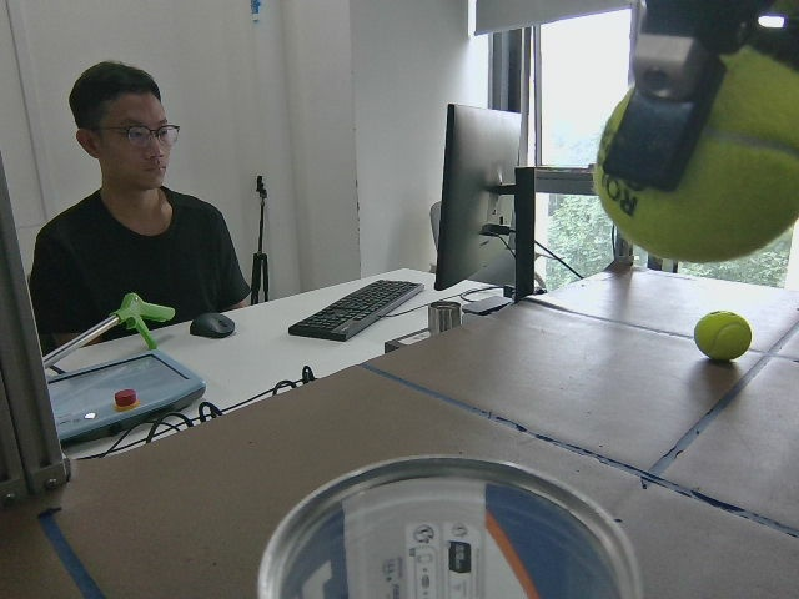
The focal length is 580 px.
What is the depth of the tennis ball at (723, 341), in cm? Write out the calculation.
True span ≈ 6.4 cm
Opposite edges: (723, 311), (723, 360)
Span in the image = 360 - 311 = 49 px
Distance from the camera = focal length * true span / span in the image = 580 * 6.4 / 49 = 75.8 cm
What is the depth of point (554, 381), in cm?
73.1
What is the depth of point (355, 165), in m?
2.30
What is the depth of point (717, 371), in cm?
75.0
